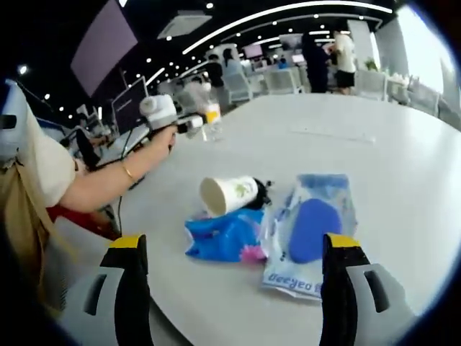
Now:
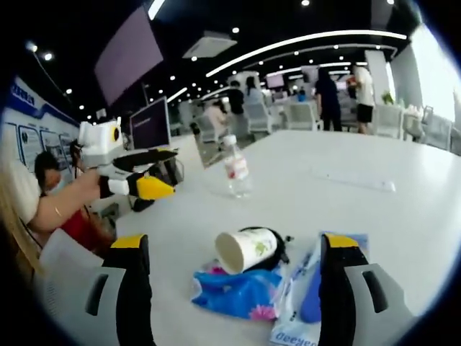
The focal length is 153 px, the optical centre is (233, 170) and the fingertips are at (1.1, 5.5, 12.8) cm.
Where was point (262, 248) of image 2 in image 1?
[243, 189]
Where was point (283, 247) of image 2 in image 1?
[264, 191]
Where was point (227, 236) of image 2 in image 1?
[210, 180]
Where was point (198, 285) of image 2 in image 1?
[189, 235]
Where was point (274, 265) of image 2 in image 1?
[258, 208]
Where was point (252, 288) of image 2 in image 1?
[237, 228]
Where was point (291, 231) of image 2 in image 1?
[271, 177]
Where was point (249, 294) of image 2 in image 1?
[235, 235]
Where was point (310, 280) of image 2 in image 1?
[294, 220]
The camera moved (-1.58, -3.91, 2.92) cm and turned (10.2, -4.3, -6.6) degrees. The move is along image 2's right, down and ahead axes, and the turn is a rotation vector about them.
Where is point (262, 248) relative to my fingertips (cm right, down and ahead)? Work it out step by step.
Match in image 1: (243, 189)
Lens distortion: too large to triangulate
Depth ~ 20.4 cm
Right of the camera ~ 4.4 cm
Down from the camera ~ 11.6 cm
Offset = (right, down, depth) - fingertips = (4.4, 11.6, 20.4) - (1.1, 5.5, 12.8) = (3.3, 6.1, 7.6) cm
Between the fingers? no
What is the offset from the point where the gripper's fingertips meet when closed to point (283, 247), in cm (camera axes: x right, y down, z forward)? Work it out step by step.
Match in image 1: (264, 191)
Lens distortion: too large to triangulate
Depth ~ 23.1 cm
Right of the camera ~ 8.7 cm
Down from the camera ~ 13.4 cm
Offset = (right, down, depth) - fingertips = (8.7, 13.4, 23.1) - (1.1, 5.5, 12.8) = (7.6, 7.9, 10.3) cm
Between the fingers? no
